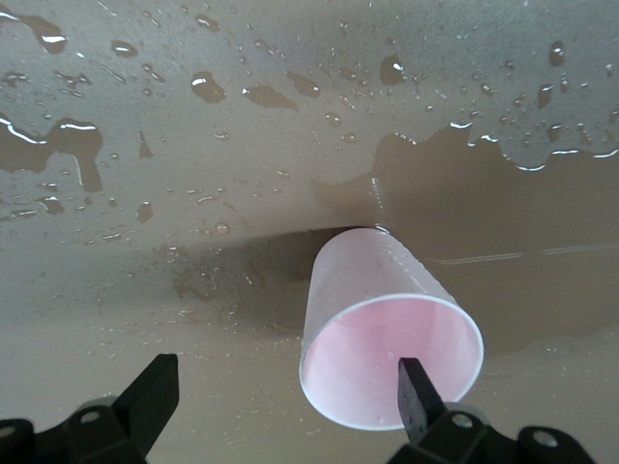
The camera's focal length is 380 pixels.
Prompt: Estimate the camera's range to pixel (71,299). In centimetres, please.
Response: 23.1 centimetres

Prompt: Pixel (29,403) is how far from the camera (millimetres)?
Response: 269 millimetres

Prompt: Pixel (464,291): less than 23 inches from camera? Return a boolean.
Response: True

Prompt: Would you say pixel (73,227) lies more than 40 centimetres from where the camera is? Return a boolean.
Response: False

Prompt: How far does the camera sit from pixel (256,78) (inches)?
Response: 7.1 inches

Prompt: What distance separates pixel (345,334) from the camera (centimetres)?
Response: 21.5 centimetres

